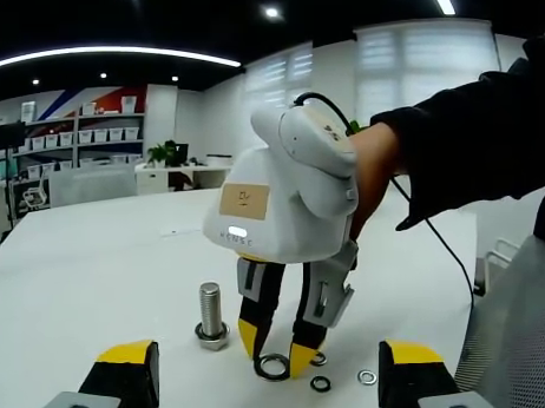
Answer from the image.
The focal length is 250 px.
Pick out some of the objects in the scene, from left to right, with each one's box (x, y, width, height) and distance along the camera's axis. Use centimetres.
- white storage bin: [59, 132, 14, 14], 325.7 cm
- white storage bin: [109, 129, 15, 13], 391.4 cm
- white storage bin: [120, 96, 17, 17], 392.9 cm
- white storage bin: [125, 127, 14, 13], 412.6 cm
- silver metal bolt: [196, 282, 33, 68], 22.8 cm
- silver metal washer: [357, 369, 20, 17], 19.5 cm

